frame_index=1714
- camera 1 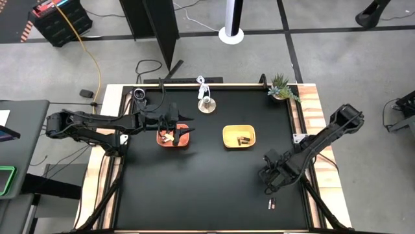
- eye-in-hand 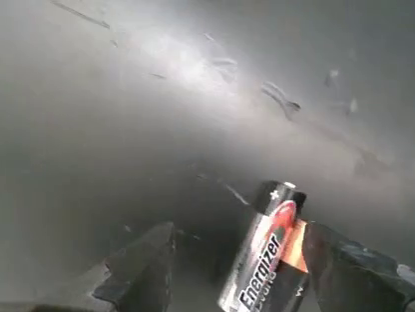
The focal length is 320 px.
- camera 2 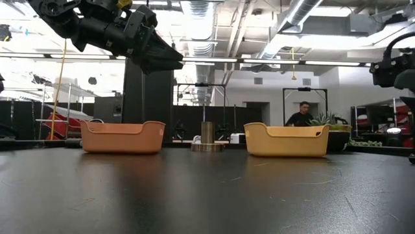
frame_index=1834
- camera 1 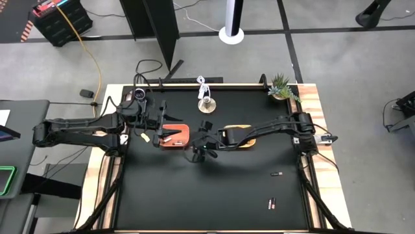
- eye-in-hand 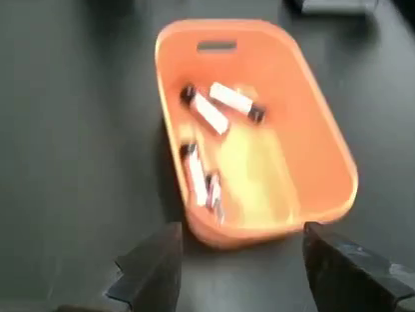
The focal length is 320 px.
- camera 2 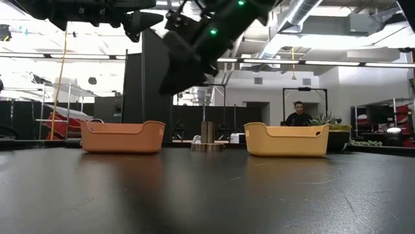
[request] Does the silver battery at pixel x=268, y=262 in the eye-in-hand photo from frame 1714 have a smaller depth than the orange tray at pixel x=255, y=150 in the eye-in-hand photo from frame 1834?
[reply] Yes.
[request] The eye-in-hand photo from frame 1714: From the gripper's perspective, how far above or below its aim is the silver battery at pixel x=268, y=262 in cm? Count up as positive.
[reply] -1.3
